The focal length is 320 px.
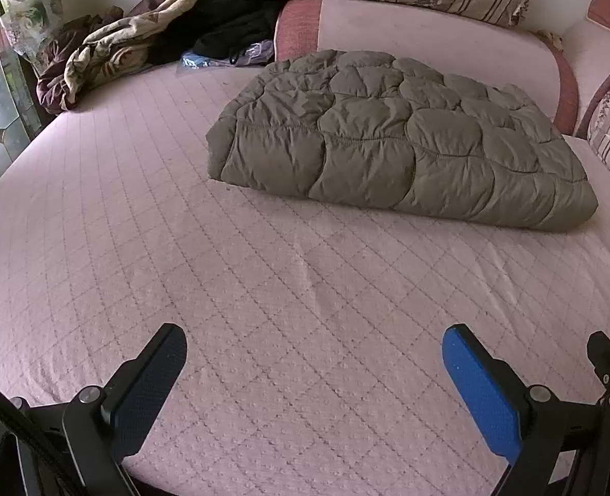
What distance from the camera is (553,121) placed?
1.967 ft

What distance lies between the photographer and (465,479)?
7.19 inches

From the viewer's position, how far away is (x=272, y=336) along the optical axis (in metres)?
0.27

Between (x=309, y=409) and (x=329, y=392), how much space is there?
2.2 cm

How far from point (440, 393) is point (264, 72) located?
51.2cm

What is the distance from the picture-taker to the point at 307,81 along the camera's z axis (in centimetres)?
39.1

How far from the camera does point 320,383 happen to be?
9.60 inches

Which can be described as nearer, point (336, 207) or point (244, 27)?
point (336, 207)

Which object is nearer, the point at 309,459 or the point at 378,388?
the point at 309,459

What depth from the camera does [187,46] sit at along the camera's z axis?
675mm

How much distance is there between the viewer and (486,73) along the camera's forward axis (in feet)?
1.87

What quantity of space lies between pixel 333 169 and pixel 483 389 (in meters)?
0.28

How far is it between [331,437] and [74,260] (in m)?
0.34

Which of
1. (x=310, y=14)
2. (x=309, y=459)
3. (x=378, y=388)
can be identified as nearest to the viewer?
(x=309, y=459)

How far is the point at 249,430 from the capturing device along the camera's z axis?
21.7cm

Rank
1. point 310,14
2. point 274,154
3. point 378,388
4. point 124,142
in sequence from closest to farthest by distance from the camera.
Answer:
point 378,388
point 274,154
point 124,142
point 310,14

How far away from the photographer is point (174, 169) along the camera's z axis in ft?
1.38

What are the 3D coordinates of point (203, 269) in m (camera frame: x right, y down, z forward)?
(-0.105, 0.023, 0.313)

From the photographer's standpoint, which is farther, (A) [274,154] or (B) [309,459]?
(A) [274,154]

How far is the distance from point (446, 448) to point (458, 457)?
0.01 m

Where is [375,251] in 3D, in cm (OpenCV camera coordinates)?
(7.7, 0.4, 34.1)

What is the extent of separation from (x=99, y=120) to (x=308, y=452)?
2.285 feet

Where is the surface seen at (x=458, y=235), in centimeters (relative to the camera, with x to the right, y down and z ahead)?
(19.1, -1.4, 36.1)
